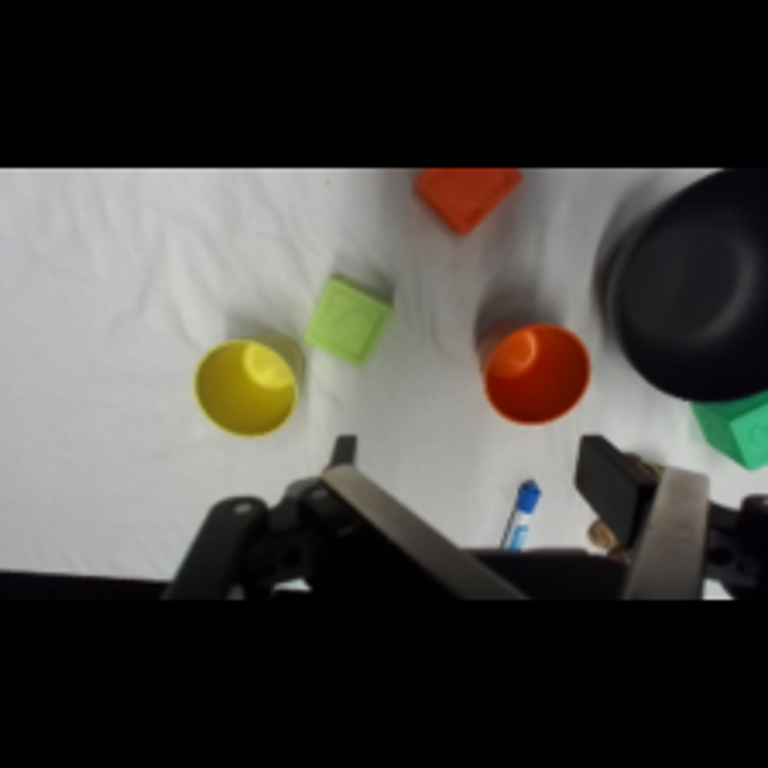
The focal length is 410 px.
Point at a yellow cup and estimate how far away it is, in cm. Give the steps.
Position in the image: (245, 389)
Edge pixels: (197, 385), (296, 385)
Size in pixels = 296 − 197 = 99 px
Real size ≈ 9.1 cm
Depth = focal length × real size / size in pixels = 410 × 9.1 / 99 = 37.7 cm
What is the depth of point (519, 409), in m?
0.351
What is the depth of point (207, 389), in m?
0.341
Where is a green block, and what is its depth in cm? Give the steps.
Position in the image: (348, 324)
Edge pixels: (332, 354), (363, 292)
Size in pixels = √((363 − 332)² + (354 − 292)²) = 69 px
Real size ≈ 5.4 cm
Depth = focal length × real size / size in pixels = 410 × 5.4 / 69 = 32.1 cm
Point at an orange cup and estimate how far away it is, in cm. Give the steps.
Position in the image: (536, 375)
Edge pixels: (485, 375), (588, 375)
Size in pixels = 588 − 485 = 103 px
Real size ≈ 9.5 cm
Depth = focal length × real size / size in pixels = 410 × 9.5 / 103 = 37.8 cm
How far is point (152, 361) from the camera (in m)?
0.397
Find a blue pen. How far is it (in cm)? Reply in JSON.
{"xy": [529, 498], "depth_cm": 42.8}
